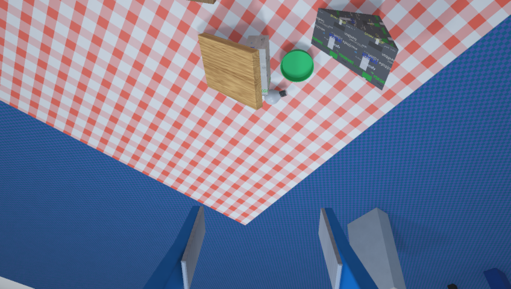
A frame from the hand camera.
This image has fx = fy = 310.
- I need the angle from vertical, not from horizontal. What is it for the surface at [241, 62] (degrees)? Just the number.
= 52
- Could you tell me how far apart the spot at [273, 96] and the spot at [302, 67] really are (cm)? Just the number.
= 6.7
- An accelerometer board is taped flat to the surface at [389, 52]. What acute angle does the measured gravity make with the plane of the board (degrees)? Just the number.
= 36
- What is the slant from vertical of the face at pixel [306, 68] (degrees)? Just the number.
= 89
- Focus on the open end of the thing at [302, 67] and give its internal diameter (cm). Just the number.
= 5.2
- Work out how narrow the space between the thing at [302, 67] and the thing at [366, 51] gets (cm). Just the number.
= 1.4
